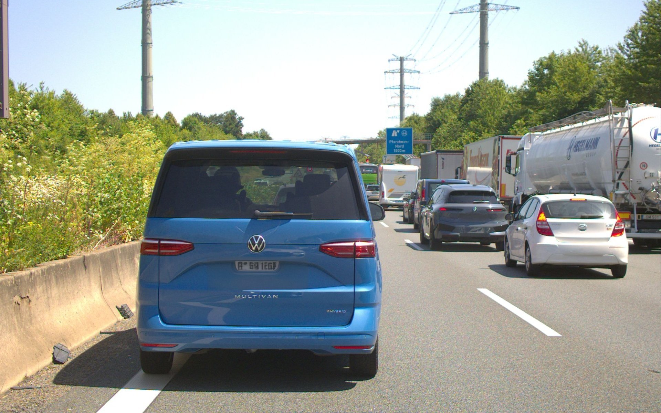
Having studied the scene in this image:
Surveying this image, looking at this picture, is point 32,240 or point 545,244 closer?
point 32,240

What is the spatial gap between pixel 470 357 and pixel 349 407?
2802mm

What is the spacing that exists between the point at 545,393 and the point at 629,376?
1.18 meters

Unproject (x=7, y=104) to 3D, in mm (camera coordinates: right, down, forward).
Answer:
(-2997, -906, 11001)

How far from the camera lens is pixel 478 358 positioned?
1084 cm

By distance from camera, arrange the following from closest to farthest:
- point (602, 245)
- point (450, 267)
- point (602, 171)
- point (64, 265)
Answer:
point (64, 265)
point (602, 245)
point (450, 267)
point (602, 171)

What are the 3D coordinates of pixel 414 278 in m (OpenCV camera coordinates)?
(1.49, 1.30, 20.33)

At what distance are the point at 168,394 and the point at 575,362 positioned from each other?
384 centimetres

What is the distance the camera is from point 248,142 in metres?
9.35

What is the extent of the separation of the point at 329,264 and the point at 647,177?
74.3 feet

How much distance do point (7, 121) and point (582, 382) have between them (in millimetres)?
5804

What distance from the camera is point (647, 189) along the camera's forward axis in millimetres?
29816

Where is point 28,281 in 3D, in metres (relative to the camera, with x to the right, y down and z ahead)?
(-2.44, 0.64, 9.59)

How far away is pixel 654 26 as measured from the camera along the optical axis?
7300cm

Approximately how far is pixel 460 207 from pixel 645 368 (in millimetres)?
19201

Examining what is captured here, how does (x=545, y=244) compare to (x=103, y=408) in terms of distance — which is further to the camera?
(x=545, y=244)

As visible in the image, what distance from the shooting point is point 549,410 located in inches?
321

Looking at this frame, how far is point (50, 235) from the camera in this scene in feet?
37.3

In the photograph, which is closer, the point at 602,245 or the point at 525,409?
the point at 525,409

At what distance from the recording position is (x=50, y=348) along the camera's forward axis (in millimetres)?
9854

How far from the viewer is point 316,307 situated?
8.58 metres

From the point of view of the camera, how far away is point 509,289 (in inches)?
718

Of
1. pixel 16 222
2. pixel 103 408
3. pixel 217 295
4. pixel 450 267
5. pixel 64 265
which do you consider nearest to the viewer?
pixel 103 408
